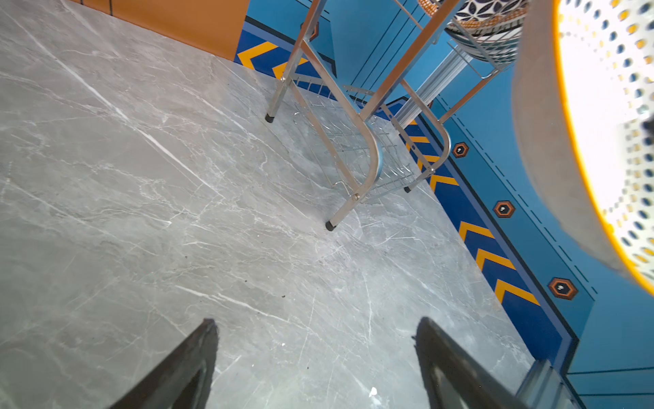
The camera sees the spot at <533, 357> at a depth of 557 millimetres.
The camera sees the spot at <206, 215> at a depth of 279 millimetres.
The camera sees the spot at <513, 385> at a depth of 422 millimetres.
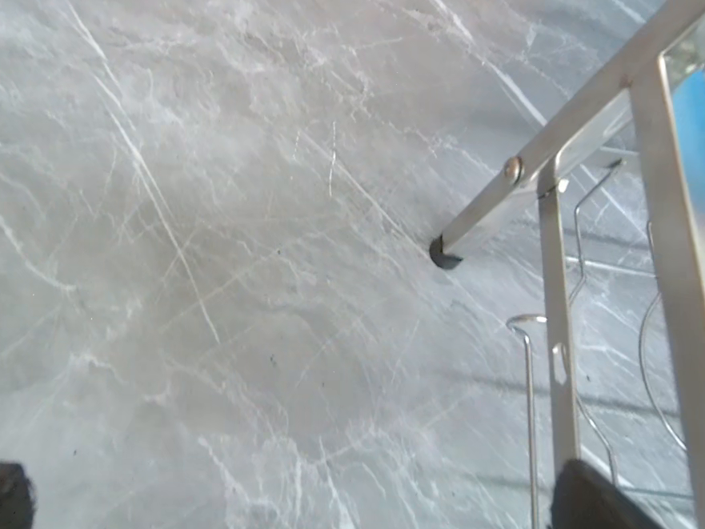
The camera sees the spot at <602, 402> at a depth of 275 millimetres.
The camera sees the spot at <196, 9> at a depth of 279 millimetres.
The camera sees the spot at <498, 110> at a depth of 312 millimetres.
